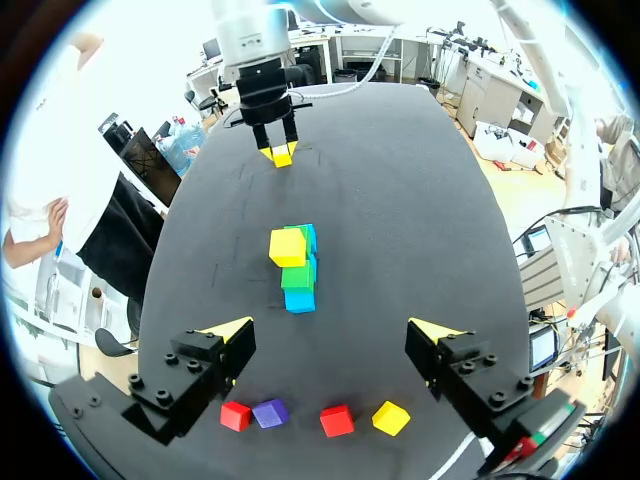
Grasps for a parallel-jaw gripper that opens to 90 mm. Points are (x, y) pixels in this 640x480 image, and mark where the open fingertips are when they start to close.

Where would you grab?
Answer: [[269, 264], [317, 260]]

